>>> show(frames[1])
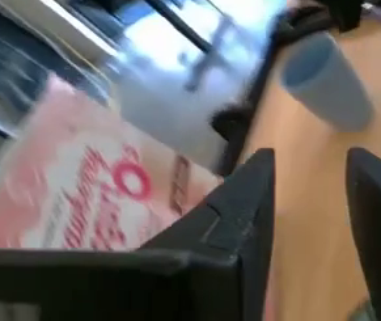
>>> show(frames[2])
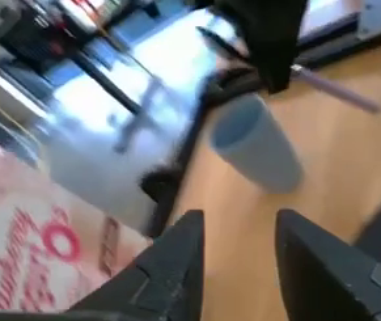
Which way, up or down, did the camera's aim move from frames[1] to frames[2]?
Up
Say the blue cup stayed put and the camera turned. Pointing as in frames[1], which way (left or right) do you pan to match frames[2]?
Right
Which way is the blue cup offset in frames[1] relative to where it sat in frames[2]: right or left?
Right
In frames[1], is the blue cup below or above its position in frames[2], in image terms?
Above
